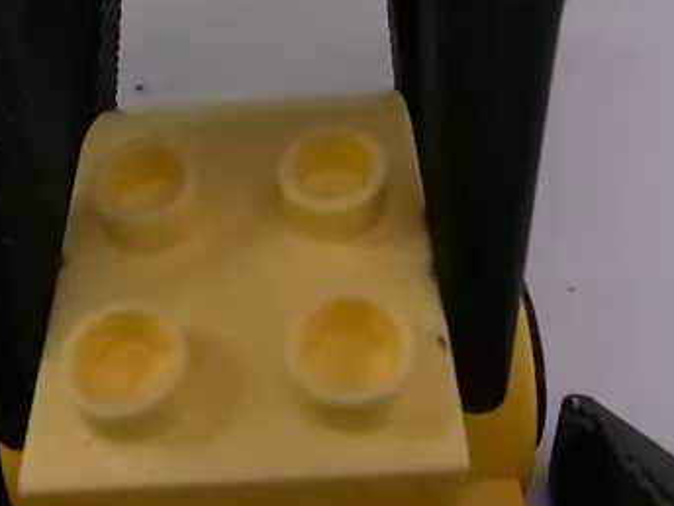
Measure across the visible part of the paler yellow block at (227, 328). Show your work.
Physical size ≈ 3.3 cm
Endpoints: (47, 341), (442, 314)
Apparent size = √((442 − 47)² + (341 − 314)²) = 396 px
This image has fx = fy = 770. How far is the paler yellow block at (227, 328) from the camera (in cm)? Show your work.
Depth = focal length × physical size / apparent size = 770 × 3.3 / 396 = 6.4 cm
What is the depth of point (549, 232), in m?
0.126
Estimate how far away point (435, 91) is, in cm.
6.0
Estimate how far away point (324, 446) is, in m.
0.059
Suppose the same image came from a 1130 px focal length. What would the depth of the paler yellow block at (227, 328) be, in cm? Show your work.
Depth = focal length × physical size / apparent size = 1130 × 3.3 / 396 = 9.4 cm
